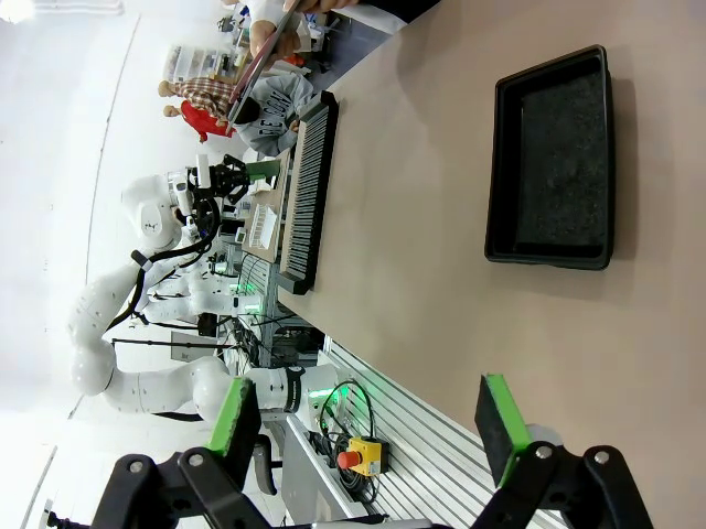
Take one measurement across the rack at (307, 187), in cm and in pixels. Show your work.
Actual size ≈ 47.9 cm
Edge pixels: (292, 294), (320, 93)
Apparent size = √((320 - 292)² + (294 - 93)²) = 203 px
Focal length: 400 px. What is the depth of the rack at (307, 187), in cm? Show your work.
Distance = focal length · actual size / apparent size = 400 · 47.9 / 203 = 94.4 cm
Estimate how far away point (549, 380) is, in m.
0.319
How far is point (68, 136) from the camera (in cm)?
397.4
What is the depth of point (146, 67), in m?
4.276
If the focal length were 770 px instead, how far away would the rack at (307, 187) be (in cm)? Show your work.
Distance = focal length · actual size / apparent size = 770 · 47.9 / 203 = 181.7 cm
